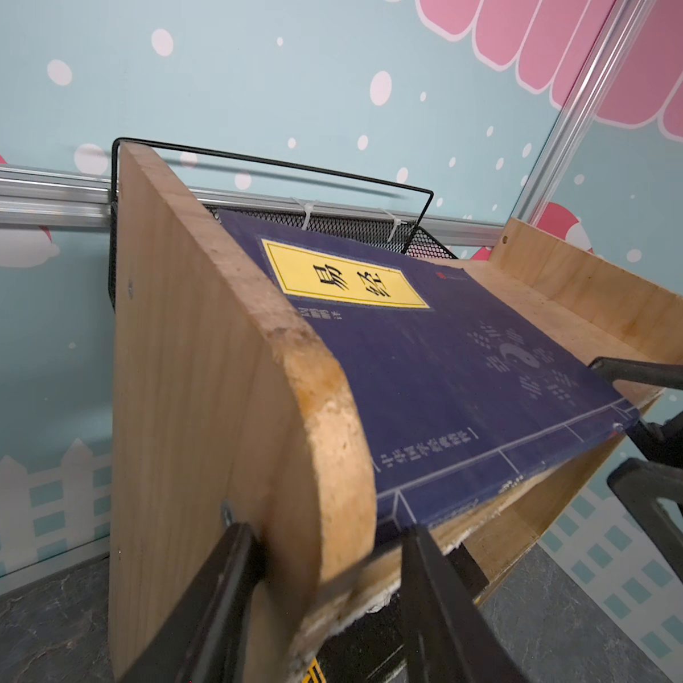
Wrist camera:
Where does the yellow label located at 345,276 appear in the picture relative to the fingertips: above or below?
Above.
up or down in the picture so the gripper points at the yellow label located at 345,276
Up.
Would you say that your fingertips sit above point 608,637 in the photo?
Yes.
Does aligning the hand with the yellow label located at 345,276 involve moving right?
Yes.
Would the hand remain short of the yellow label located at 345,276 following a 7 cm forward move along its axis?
Yes.
